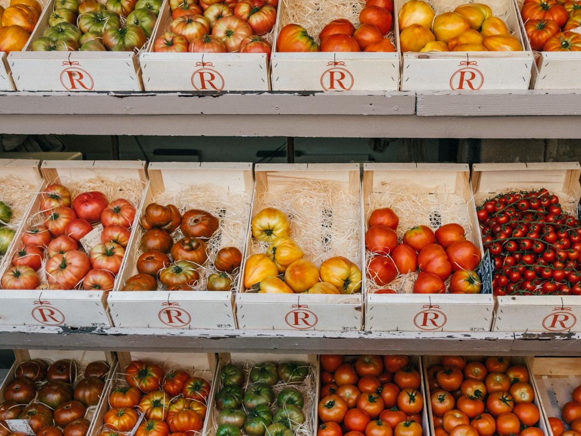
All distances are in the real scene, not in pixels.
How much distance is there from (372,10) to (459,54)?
49cm

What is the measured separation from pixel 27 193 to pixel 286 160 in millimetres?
1386

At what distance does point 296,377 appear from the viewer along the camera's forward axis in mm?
3063

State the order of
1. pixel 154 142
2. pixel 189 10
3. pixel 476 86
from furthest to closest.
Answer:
pixel 154 142, pixel 189 10, pixel 476 86

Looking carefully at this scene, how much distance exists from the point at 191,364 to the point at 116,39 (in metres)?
1.58

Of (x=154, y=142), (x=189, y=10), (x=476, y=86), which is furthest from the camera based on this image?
(x=154, y=142)

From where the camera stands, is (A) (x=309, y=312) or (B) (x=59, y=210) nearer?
(A) (x=309, y=312)

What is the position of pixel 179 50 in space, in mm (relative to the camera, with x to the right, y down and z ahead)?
(-417, -629, 2450)

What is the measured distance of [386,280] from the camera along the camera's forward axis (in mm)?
2618

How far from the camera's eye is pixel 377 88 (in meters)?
2.32

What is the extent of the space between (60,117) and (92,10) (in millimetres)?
619

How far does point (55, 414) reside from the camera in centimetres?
306

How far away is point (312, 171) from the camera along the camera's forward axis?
2991mm

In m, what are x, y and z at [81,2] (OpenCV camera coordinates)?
(-0.91, -0.94, 2.86)

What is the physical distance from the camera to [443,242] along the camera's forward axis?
274cm

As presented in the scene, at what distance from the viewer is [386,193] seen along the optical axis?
2989 mm

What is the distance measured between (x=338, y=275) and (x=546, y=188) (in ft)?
3.64

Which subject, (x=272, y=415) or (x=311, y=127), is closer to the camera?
(x=311, y=127)

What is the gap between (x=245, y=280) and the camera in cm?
260

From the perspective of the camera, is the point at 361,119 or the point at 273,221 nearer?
the point at 361,119

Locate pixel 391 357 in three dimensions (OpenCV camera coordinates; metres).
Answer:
(0.49, 0.67, 3.06)

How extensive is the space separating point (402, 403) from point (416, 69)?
1.49m

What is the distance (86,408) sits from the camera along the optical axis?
3102mm
